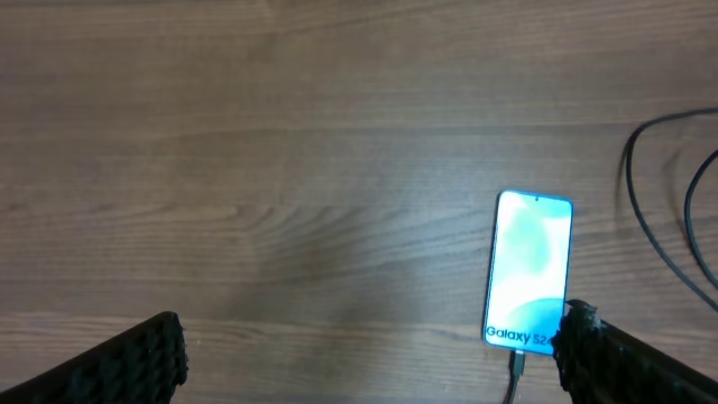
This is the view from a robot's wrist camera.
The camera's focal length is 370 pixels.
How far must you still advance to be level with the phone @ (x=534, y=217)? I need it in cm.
Around 26.0cm
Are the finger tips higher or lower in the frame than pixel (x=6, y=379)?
Higher
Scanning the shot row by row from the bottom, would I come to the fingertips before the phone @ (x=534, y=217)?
Yes
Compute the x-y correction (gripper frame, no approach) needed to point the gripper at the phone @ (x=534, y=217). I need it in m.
0.180m to the right; 0.106m down
